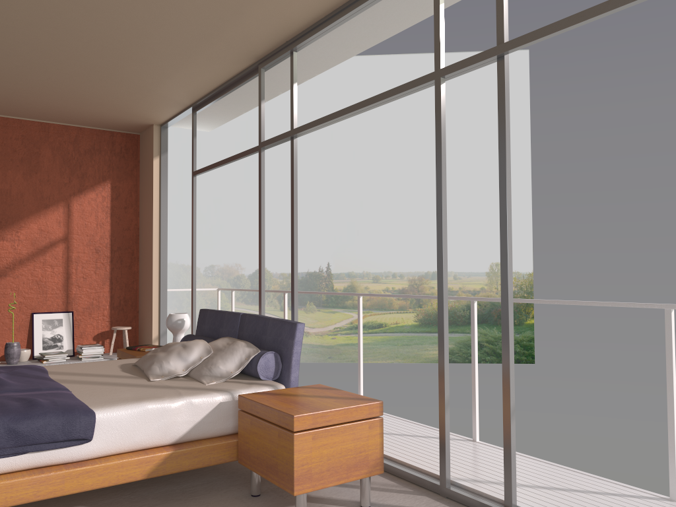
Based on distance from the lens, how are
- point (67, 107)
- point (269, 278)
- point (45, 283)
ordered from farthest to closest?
point (269, 278) > point (45, 283) > point (67, 107)

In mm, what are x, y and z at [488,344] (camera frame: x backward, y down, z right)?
(-23477, 3640, 6049)

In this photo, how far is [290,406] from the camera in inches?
120

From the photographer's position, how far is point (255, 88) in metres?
5.97

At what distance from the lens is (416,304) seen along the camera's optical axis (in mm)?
23776

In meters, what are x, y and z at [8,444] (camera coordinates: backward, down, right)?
(-2.75, 0.90, -1.54)

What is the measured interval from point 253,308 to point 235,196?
4.76 meters

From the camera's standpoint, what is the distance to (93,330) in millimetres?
7407

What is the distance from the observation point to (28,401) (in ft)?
9.84

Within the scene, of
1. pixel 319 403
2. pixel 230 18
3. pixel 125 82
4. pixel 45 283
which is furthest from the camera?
pixel 45 283

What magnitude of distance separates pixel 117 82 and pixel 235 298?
19.1 metres

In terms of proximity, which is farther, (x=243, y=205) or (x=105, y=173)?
(x=243, y=205)

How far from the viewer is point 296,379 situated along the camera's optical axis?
379cm

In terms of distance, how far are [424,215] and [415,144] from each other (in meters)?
2.93

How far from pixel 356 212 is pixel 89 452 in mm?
21406

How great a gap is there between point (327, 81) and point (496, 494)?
22.9m

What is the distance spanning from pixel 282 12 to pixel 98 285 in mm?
4678

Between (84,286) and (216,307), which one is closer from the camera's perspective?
(84,286)

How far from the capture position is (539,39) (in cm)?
282

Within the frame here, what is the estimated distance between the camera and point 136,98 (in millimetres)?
6293

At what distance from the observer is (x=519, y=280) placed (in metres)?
23.5

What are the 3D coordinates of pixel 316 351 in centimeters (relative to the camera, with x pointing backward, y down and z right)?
(-2402, 402, -88)

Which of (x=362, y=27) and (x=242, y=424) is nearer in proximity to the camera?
(x=242, y=424)
